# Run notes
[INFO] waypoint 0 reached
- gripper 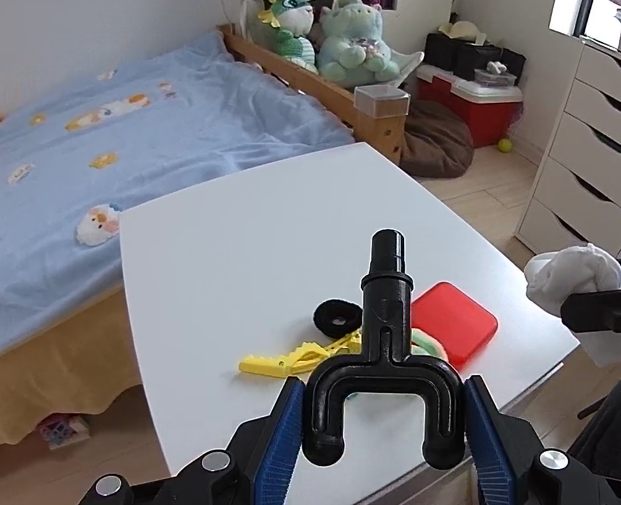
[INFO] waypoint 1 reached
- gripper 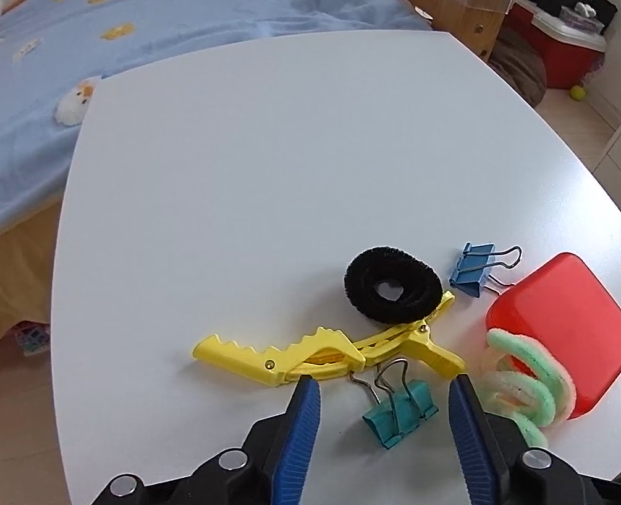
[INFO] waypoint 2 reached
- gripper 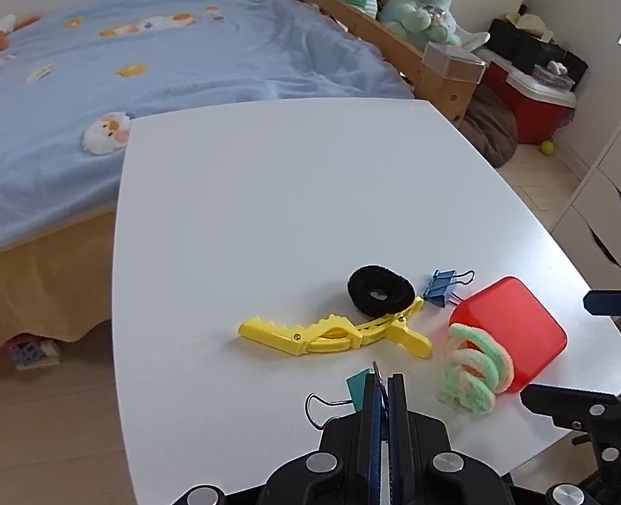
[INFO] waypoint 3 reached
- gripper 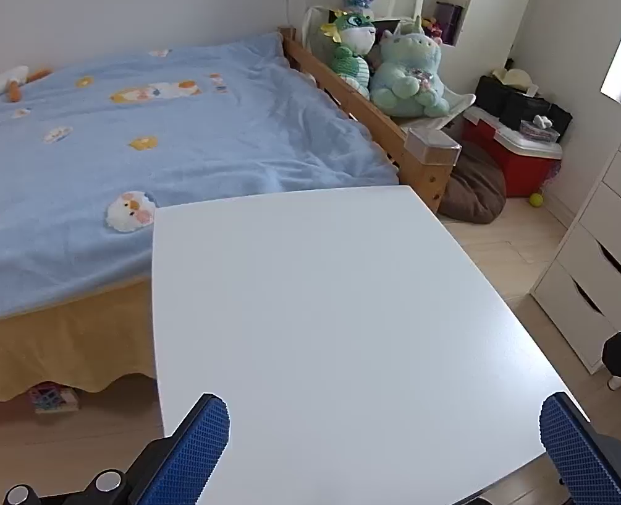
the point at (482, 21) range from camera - 52.2 in
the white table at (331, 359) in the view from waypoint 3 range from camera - 11.8 in
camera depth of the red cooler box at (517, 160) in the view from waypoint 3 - 55.1 in
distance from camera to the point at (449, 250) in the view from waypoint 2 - 10.3 in
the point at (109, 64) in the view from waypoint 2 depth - 25.6 in
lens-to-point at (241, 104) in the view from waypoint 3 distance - 36.8 in
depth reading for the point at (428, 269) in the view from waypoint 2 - 9.7 in
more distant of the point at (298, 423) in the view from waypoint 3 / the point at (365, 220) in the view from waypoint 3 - the point at (365, 220) in the view from waypoint 3
